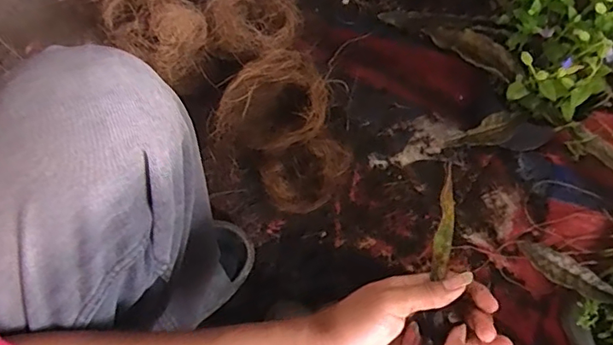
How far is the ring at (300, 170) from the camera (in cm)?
68.8
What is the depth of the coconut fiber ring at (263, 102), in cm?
61.8
